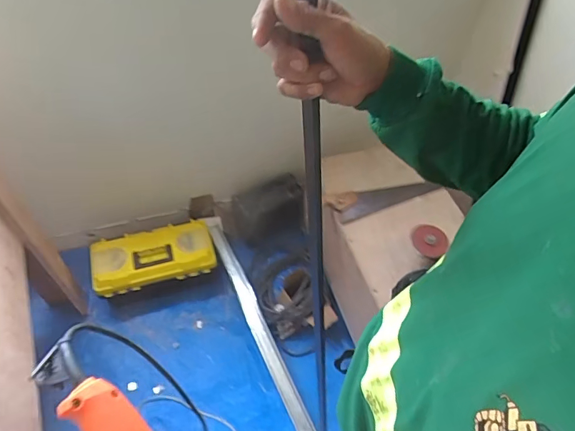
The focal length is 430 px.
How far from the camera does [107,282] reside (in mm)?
1376

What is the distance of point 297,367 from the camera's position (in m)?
1.393

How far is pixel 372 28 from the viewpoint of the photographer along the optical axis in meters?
1.185

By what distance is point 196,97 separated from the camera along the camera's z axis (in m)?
1.407

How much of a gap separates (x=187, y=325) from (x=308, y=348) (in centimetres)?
42.2

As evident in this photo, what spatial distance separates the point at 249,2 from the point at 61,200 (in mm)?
946

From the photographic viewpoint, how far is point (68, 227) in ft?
5.125

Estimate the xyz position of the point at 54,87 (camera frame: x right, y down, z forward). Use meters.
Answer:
(-0.673, -0.370, 1.236)

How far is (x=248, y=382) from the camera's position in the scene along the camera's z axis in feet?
4.561

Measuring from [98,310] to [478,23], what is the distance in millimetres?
1500

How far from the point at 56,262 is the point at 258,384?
79.4 cm

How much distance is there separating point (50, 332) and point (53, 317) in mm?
53

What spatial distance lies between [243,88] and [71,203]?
734 millimetres

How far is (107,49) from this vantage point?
1.160m

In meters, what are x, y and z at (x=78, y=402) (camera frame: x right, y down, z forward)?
(-0.174, 0.156, 0.355)

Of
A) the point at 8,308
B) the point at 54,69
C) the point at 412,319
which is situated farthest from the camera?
the point at 54,69

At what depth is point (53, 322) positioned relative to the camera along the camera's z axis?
1.414 m

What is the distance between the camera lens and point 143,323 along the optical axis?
1451 mm

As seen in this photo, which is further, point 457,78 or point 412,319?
point 457,78

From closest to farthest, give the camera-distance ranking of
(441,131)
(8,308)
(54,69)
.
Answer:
1. (441,131)
2. (8,308)
3. (54,69)

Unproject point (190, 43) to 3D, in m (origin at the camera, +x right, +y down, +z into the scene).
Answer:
(-0.268, -0.476, 1.181)

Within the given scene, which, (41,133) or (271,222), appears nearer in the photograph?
(41,133)

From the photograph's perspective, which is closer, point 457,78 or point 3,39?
point 3,39
